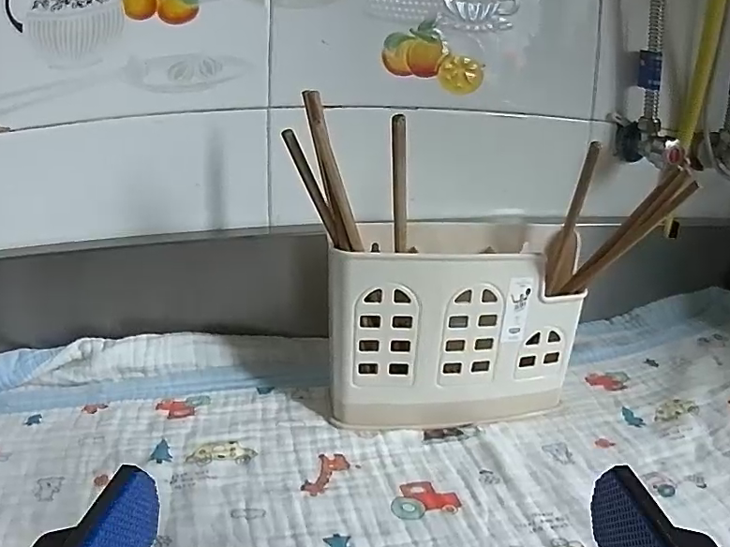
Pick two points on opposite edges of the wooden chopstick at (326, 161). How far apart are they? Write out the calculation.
Real size ≈ 10.7 cm
Endpoints: (305, 91), (353, 251)
Apparent size = √((353 - 305)² + (251 - 91)²) = 167 px
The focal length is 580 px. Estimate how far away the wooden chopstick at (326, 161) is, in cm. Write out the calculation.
Distance from the camera = focal length × real size / apparent size = 580 × 10.7 / 167 = 37.2 cm
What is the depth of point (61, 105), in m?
0.42
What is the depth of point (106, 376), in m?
0.45
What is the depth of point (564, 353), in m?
0.44
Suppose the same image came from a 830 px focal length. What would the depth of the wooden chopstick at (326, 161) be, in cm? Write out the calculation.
Distance from the camera = focal length × real size / apparent size = 830 × 10.7 / 167 = 53.2 cm
